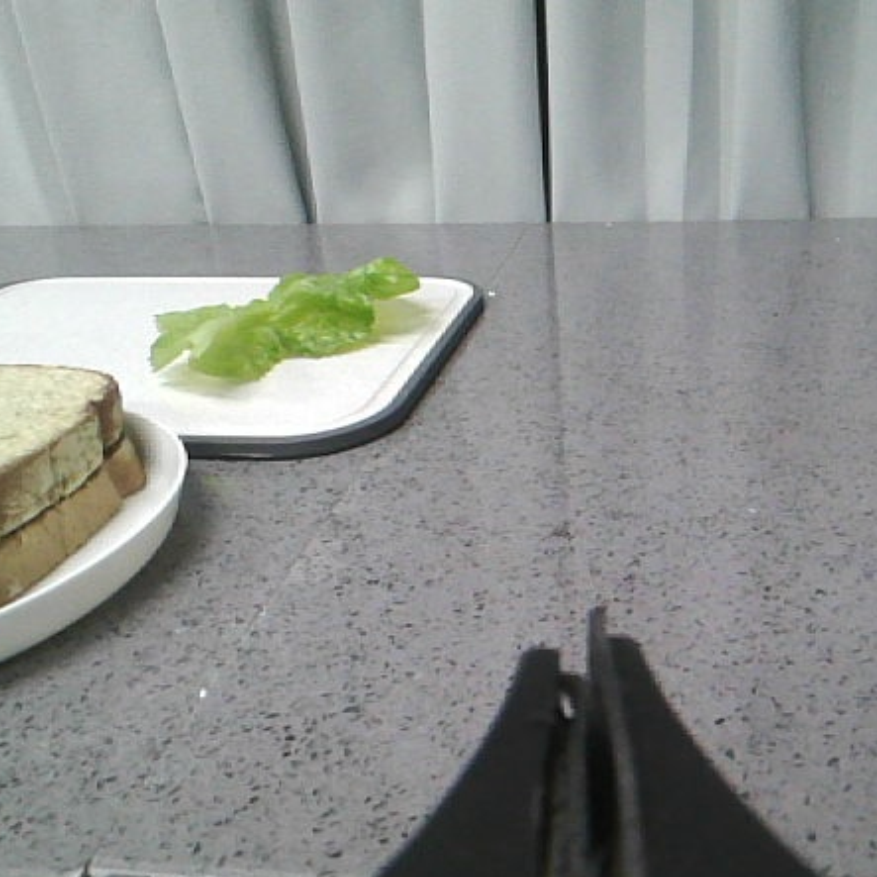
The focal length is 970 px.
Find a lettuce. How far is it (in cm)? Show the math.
Location: (284, 323)
Opposite edges: (153, 364), (419, 283)
Apparent span = sqrt((419 - 153)^2 + (364 - 283)^2) = 278 px
Real span: about 13.8 cm
Distance = focal length * real span / apparent span = 970 * 13.8 / 278 = 48.2 cm
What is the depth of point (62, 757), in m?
0.237
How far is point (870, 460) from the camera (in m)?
0.367
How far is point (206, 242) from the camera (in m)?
0.755
